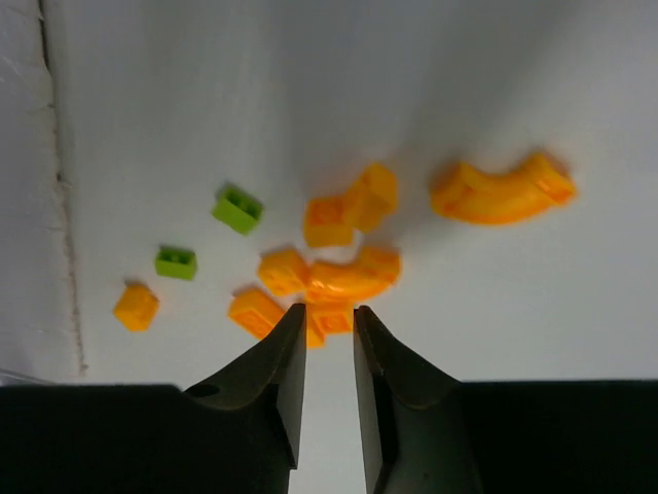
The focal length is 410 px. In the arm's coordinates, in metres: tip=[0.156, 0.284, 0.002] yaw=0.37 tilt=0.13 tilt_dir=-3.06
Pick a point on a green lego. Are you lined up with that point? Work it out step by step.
Green lego: at (239, 210)
Spot straight below the gripper: (336, 261)
Offset right in the picture ≈ -0.035 m
Offset up in the picture ≈ 0.026 m
Picture right, in the arm's axes = (cos(yaw), sin(yaw)) = (cos(0.37), sin(0.37)) = (0.932, 0.362)
Picture up, in the arm's axes = (-sin(yaw), cos(yaw)) = (-0.362, 0.932)
Move = offset right × picture right + offset up × picture up = -0.035 × (0.932, 0.362) + 0.026 × (-0.362, 0.932) = (-0.042, 0.012) m
Target = tip + move = (0.156, 0.284) + (-0.042, 0.012) = (0.114, 0.296) m
Distance to move = √((-0.042)² + 0.012²) = 0.044 m
Lined up (within 0.02 m)? 0.044 ≥ 0.02, so no
